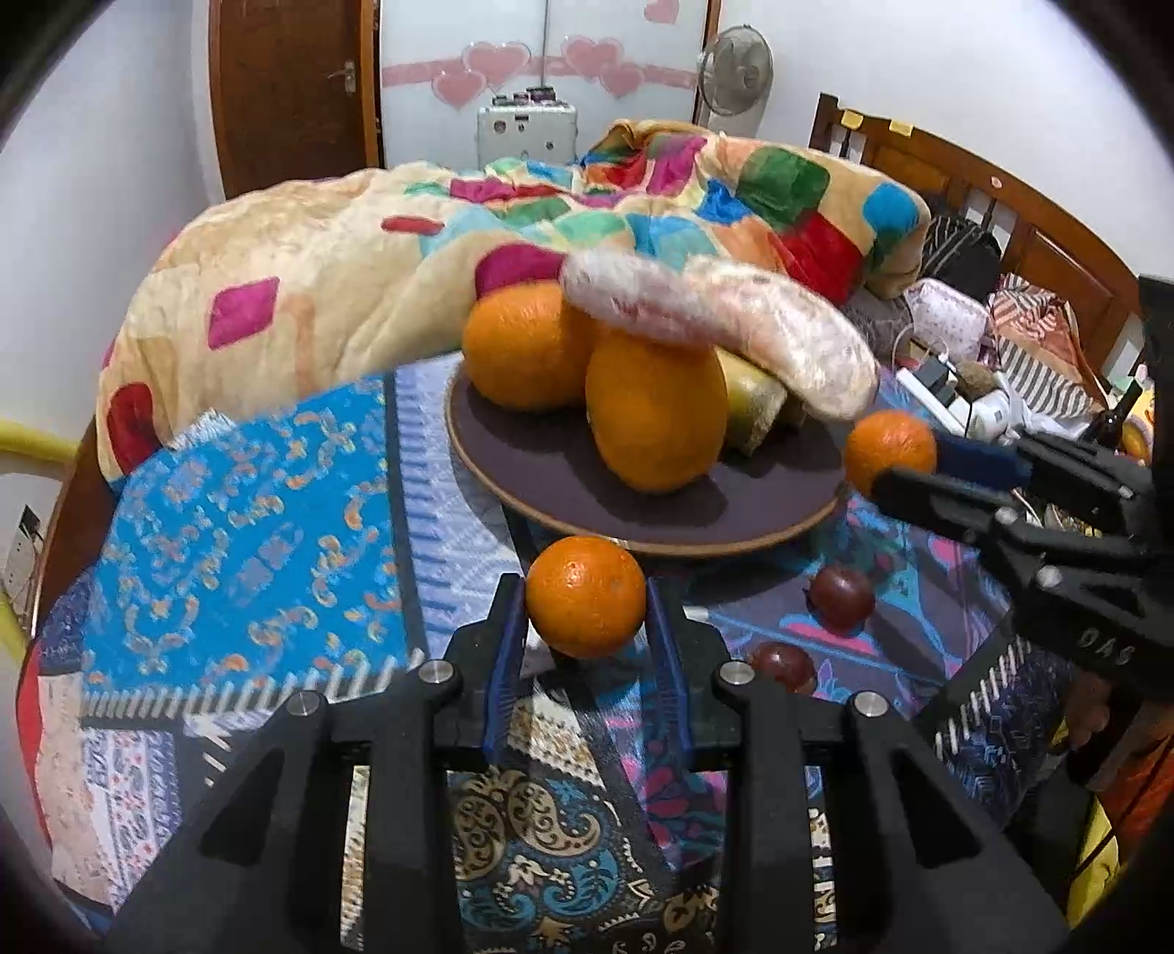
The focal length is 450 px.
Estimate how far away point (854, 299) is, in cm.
58.4
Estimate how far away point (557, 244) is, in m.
0.454
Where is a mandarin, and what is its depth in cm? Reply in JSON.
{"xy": [586, 596], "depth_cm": 10.7}
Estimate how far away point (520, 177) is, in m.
0.782
